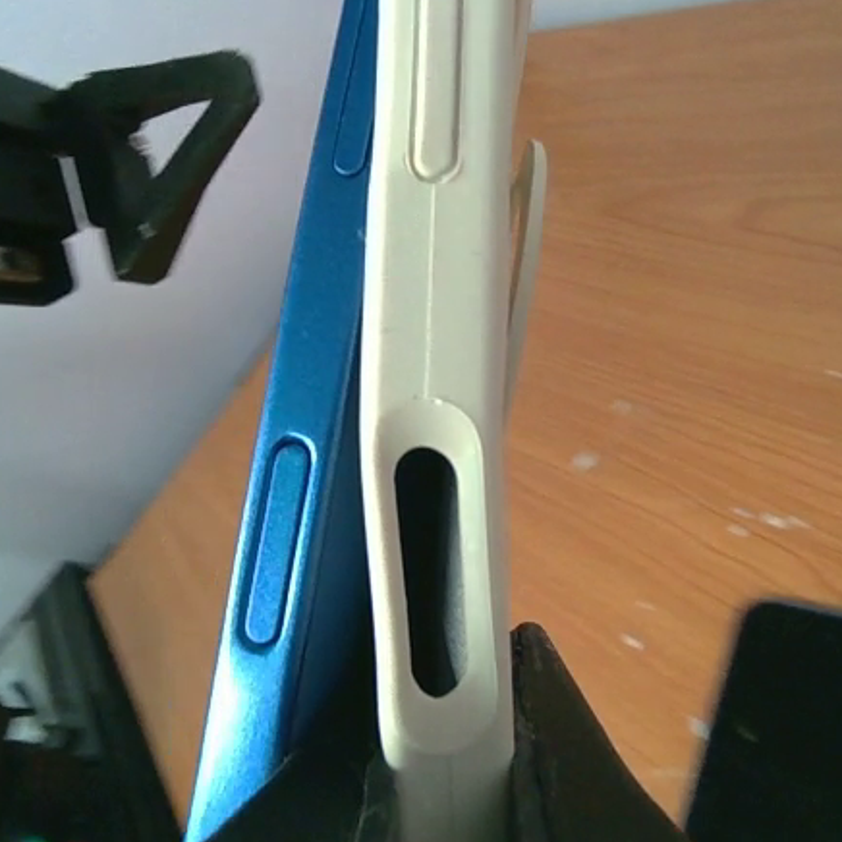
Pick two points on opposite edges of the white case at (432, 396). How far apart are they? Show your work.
True span ≈ 1.2 cm
Edge pixels: (362, 393), (507, 400)
Span in the image = √((507 - 362)² + (400 - 393)²) = 145 px
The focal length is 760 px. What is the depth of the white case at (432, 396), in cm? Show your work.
Distance = focal length × true span / span in the image = 760 × 1.2 / 145 = 6.3 cm
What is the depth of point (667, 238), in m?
0.483
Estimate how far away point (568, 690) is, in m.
0.074
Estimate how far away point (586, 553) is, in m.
0.391
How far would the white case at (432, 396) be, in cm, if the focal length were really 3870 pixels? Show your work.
Distance = focal length × true span / span in the image = 3870 × 1.2 / 145 = 32.0 cm
